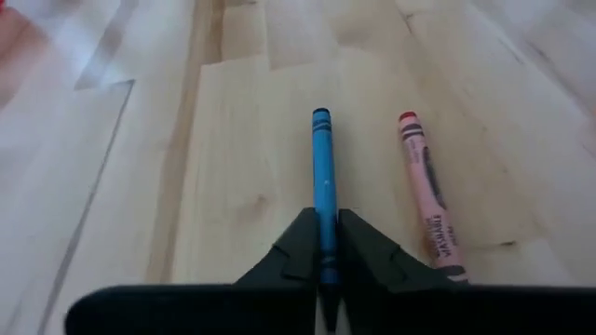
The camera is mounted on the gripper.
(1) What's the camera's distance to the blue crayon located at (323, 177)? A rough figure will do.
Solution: roughly 0.11 m
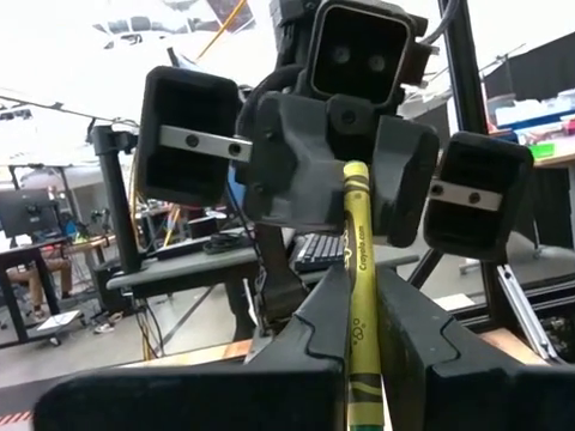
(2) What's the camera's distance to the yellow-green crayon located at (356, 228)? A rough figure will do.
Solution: roughly 0.10 m
